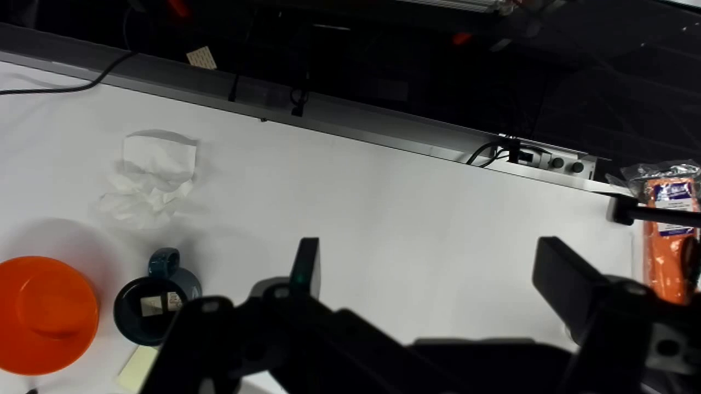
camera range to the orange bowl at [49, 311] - 25 inches
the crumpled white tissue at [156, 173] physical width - 4 inches
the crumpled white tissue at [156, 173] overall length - 6 inches
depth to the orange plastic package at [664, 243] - 30 inches
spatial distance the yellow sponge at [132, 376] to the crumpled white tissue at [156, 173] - 13 inches
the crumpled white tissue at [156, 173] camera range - 26 inches
